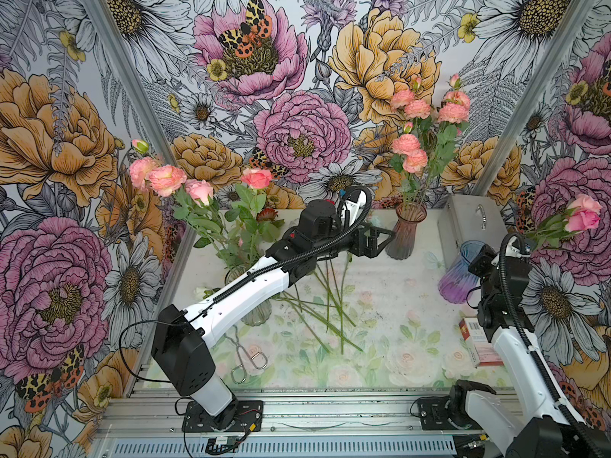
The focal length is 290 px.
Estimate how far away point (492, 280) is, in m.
0.624
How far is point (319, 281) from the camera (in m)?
1.014
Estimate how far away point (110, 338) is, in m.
0.782
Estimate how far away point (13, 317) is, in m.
0.537
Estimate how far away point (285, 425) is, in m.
0.742
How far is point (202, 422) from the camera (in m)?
0.739
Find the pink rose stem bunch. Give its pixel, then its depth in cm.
(192, 198), 66.7 cm
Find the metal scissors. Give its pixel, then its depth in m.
(238, 375), 0.825 m
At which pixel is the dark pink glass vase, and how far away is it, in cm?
(408, 213), 98.2 cm
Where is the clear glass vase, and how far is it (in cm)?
(259, 316), 90.2 cm
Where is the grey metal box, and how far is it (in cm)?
(459, 221), 99.5 cm
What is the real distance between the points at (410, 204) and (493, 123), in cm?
39.5
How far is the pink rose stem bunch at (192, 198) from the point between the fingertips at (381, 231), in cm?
45.1
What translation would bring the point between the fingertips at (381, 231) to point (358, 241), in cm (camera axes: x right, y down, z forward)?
-6.8, 2.4, -8.2
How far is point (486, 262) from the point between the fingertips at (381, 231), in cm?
27.0
